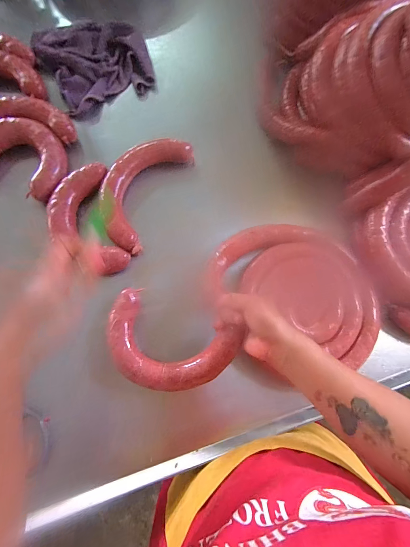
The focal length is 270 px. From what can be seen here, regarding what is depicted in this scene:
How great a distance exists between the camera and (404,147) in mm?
447

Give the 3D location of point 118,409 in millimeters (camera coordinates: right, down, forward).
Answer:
(-148, 233, 459)

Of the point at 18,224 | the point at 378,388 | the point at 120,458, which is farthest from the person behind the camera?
the point at 18,224

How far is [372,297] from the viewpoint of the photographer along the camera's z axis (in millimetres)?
459

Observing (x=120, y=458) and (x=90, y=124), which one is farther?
(x=90, y=124)

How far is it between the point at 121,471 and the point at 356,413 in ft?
1.217

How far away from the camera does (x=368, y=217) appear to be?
0.486 m

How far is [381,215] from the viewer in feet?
1.560

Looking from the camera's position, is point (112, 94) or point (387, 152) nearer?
point (387, 152)

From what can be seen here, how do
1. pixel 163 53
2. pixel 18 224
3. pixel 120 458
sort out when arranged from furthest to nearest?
pixel 163 53, pixel 18 224, pixel 120 458

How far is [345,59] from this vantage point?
1.491 feet

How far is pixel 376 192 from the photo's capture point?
484 millimetres

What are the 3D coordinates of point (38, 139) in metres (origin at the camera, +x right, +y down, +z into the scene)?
(-0.293, -0.237, 0.471)

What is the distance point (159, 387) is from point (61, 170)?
41.1cm

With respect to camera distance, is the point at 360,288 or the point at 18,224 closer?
the point at 360,288

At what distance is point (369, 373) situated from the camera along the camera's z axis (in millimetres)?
441

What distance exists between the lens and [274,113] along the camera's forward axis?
1.801 ft

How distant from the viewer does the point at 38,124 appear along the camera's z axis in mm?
477

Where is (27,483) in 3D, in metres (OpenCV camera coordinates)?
(-0.228, 0.270, 0.344)

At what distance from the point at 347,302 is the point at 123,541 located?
0.501 m

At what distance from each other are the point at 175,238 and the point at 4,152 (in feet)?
1.132

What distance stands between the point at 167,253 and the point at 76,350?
0.815 feet

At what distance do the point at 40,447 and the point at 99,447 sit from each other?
9.1cm
